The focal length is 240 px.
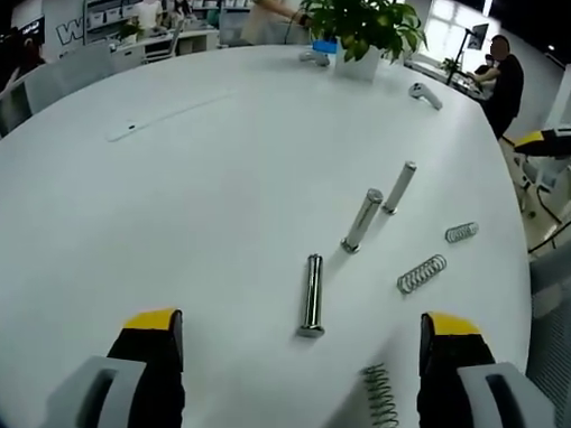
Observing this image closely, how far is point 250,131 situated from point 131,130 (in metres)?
0.196

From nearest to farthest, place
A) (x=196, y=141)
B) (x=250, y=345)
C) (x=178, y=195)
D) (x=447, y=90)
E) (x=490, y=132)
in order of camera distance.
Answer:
(x=250, y=345)
(x=178, y=195)
(x=196, y=141)
(x=490, y=132)
(x=447, y=90)

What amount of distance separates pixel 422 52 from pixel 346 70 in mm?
5251

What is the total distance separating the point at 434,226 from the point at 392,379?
168 mm

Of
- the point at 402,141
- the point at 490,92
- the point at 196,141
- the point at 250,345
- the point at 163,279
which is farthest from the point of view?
the point at 490,92

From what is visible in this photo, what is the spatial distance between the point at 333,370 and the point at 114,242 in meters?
0.197

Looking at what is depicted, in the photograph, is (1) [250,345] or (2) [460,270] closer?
(1) [250,345]

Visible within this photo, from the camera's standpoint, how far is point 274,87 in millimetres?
471

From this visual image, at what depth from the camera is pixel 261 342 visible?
0.439 feet

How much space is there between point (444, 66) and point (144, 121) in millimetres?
4591

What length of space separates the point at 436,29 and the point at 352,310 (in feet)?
19.769

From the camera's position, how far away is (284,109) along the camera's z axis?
1.259 feet

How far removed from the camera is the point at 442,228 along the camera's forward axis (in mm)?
218

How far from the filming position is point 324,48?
3.553 feet

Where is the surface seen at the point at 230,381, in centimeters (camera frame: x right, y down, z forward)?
(-3.5, 10.0, 11.3)

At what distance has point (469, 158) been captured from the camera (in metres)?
0.365

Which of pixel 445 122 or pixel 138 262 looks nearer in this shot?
pixel 138 262

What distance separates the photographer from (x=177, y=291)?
0.150 m

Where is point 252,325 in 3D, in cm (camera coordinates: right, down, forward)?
(-2.2, 7.2, 14.1)

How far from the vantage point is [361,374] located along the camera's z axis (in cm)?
12.0

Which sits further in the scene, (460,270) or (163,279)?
(460,270)

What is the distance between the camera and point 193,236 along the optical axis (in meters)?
0.184

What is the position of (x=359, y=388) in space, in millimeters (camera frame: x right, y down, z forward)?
(43, 110, 113)
